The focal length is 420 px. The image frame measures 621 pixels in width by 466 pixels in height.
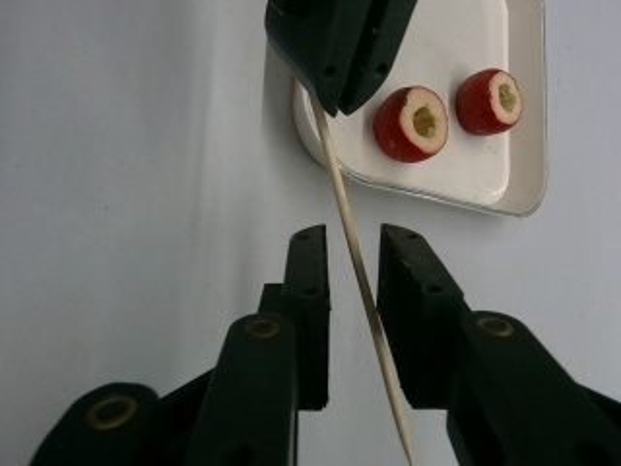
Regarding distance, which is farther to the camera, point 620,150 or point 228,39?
point 620,150

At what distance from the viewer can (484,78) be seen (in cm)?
19.1

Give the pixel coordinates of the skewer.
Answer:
(344, 206)

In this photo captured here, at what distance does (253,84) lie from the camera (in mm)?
148

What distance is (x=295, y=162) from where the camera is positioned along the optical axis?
155 mm

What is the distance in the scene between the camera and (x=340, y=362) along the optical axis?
158 mm

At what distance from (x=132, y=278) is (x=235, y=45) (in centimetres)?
8.5

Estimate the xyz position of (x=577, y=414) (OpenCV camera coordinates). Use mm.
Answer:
(32, 22, 50)

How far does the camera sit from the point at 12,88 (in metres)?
0.109

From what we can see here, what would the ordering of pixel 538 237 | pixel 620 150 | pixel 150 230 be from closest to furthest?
pixel 150 230
pixel 538 237
pixel 620 150

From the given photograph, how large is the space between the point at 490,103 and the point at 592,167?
0.151 meters

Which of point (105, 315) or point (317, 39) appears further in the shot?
point (105, 315)

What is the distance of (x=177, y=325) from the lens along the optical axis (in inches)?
5.00

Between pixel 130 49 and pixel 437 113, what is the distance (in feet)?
0.372

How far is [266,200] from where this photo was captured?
0.147m

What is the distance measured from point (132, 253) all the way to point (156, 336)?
0.99 inches

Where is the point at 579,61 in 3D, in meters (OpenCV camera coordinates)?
(0.187, -0.120, 0.288)

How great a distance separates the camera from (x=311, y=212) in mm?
157
